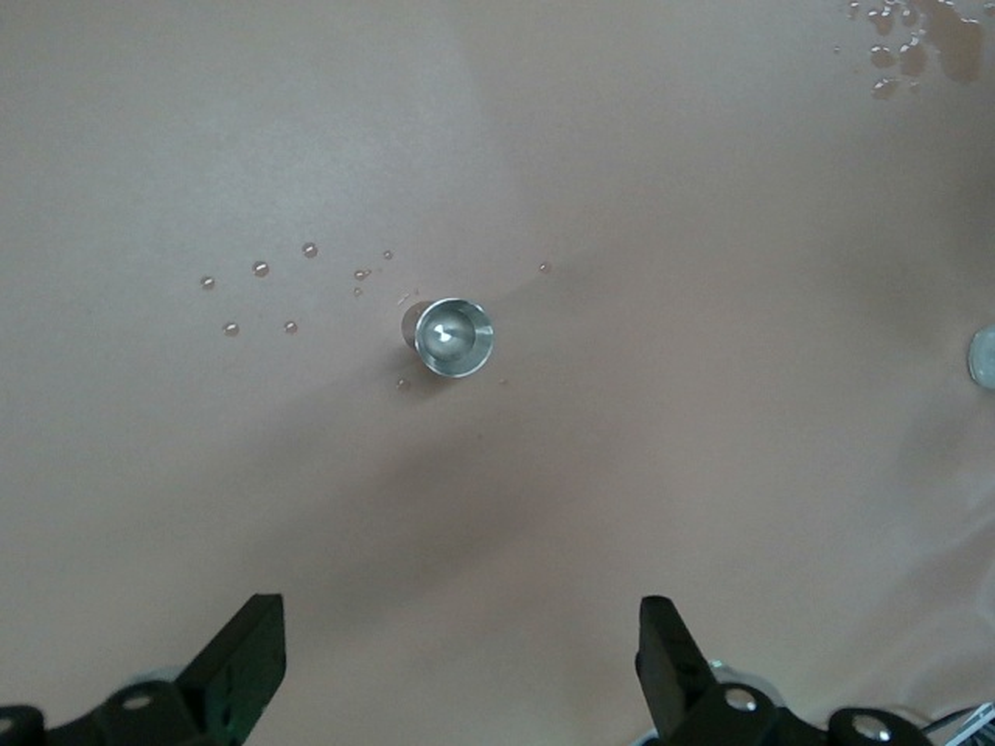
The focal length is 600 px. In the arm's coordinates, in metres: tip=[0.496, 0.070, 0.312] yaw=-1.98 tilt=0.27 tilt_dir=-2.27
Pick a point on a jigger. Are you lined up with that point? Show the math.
Jigger: at (453, 336)
Spot straight below the gripper: (383, 396)
Gap right in the picture ≈ 0.038 m
Gap up in the picture ≈ 0.053 m
Picture right, in the arm's axes = (cos(yaw), sin(yaw)) = (cos(-1.98), sin(-1.98)) = (-0.398, -0.917)
Picture up, in the arm's axes = (-sin(yaw), cos(yaw)) = (0.917, -0.398)
Move = gap right × picture right + gap up × picture up = 0.038 × (-0.398, -0.917) + 0.053 × (0.917, -0.398) = (0.033, -0.056) m
Target = tip + move = (0.496, 0.070) + (0.033, -0.056) = (0.529, 0.014) m
Distance to move = √(0.033² + (-0.056)²) = 0.065 m
Lined up (within 0.02 m)? 0.065 ≥ 0.02, so no
